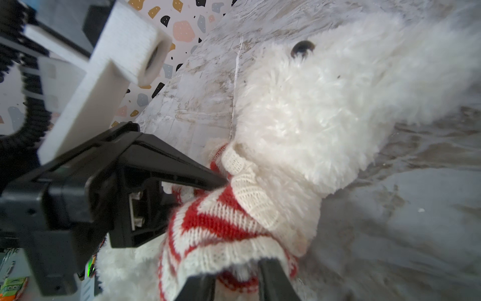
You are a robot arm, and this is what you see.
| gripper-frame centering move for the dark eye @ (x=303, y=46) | right by 5 centimetres / up by 9 centimetres |
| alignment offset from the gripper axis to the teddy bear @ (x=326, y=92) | right by 5 centimetres / up by 7 centimetres |
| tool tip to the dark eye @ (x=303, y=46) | 12 centimetres |
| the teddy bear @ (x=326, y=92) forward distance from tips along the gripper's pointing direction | 4 centimetres |
